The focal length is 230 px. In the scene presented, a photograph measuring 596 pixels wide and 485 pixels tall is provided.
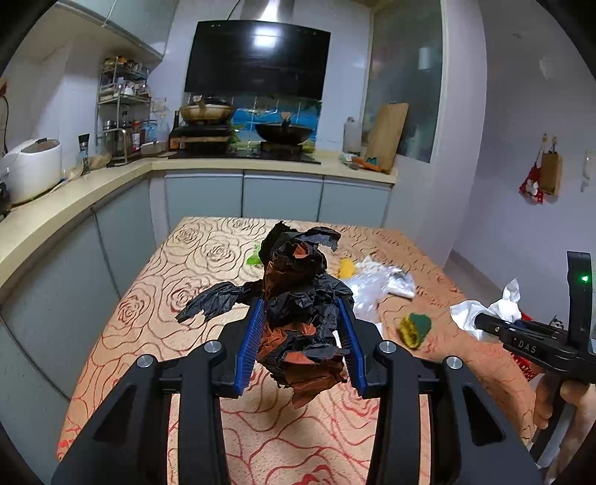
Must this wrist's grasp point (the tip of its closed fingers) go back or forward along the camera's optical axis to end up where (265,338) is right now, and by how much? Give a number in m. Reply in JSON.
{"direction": "back", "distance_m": 0.020}

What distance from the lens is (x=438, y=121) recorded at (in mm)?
721

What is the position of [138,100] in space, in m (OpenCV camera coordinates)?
(-0.906, -0.834, 0.858)

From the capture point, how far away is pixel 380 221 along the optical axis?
1187 mm

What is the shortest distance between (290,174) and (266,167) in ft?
0.372

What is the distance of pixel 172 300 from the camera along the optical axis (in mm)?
310

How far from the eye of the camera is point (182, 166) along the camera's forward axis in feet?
2.821

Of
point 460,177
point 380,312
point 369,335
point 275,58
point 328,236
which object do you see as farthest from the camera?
point 275,58

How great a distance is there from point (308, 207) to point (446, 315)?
2.690 feet

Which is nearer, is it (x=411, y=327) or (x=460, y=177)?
(x=411, y=327)

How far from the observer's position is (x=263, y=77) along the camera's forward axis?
109.0 centimetres

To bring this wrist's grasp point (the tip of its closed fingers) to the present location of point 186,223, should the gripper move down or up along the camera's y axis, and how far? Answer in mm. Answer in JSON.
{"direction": "up", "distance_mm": 99}

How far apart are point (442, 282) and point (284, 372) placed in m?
0.477

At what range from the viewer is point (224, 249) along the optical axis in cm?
46.2

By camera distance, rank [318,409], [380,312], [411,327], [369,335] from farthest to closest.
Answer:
[380,312]
[411,327]
[318,409]
[369,335]

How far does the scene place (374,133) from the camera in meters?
1.183

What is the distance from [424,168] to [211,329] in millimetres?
1001

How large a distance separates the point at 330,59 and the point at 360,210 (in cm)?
108.5

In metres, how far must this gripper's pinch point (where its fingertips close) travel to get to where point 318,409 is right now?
0.151

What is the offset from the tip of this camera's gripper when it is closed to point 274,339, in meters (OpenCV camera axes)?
(-0.011, 0.010, -0.023)

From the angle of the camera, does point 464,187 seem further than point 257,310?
Yes

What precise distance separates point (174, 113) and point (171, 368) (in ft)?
5.161

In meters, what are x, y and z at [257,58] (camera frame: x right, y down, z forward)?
(-0.242, -1.124, 1.004)

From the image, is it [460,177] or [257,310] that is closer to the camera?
[257,310]

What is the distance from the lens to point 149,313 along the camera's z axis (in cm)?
27.5

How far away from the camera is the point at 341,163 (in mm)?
1210

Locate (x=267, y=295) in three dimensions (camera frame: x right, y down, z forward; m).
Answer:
(-0.017, 0.027, 0.126)
